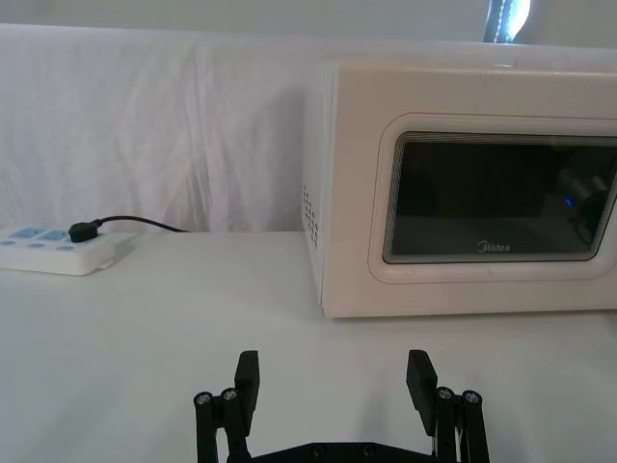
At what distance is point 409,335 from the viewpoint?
376 mm

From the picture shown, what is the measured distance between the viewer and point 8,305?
1.329 feet

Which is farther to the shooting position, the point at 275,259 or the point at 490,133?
the point at 275,259

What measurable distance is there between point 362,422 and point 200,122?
0.519m

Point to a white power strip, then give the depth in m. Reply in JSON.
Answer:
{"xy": [53, 253], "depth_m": 0.465}

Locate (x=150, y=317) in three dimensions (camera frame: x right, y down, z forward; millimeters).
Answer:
(-166, 89, 394)

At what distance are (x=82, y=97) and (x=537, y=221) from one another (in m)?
0.657

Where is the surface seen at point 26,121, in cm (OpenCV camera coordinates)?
(-45.4, -17.6, 60.2)

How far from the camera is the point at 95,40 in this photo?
0.578 m

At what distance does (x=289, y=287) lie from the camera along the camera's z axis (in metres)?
0.460

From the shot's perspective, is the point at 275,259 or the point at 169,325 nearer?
the point at 169,325

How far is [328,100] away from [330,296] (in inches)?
7.10

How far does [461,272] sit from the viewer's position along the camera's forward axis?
0.382 metres

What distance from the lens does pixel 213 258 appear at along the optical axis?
52.7 cm

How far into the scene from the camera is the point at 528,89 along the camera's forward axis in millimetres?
315

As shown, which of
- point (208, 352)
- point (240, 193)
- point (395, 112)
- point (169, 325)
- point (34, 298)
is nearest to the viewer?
point (395, 112)

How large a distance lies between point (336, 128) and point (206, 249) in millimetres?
322

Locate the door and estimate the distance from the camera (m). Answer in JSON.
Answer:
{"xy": [501, 206], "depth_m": 0.362}

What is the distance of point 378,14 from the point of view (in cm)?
81.6
